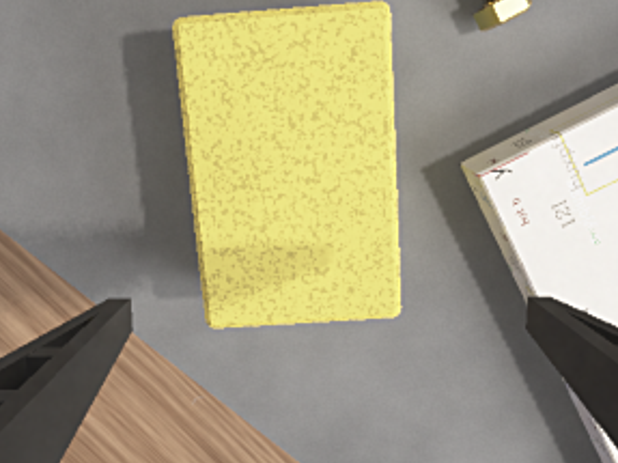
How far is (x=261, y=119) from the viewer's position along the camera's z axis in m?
0.169

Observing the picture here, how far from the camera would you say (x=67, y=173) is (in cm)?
21.0

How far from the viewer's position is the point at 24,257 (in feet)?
0.720

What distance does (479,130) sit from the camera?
209 mm

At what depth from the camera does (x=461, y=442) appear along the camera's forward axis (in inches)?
9.47

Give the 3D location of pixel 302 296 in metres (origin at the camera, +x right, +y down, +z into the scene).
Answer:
(-0.002, 0.019, 0.183)

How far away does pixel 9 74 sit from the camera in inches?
7.92

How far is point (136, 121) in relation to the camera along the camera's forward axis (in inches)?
8.11

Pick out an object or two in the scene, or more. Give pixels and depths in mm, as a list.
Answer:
- sponge (291,162): 172 mm

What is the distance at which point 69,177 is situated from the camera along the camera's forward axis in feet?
0.692
